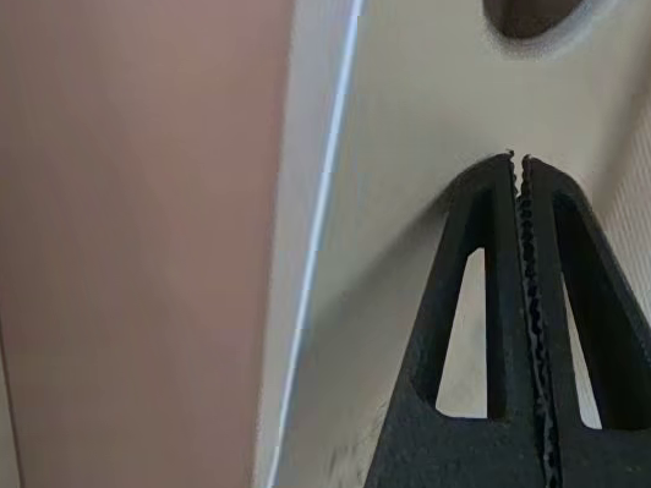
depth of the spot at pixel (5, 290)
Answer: 62.1 cm
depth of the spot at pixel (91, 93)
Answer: 43.3 cm
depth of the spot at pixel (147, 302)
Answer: 46.9 cm
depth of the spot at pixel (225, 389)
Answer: 44.6 cm
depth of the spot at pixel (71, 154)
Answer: 47.0 cm
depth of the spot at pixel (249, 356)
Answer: 41.5 cm
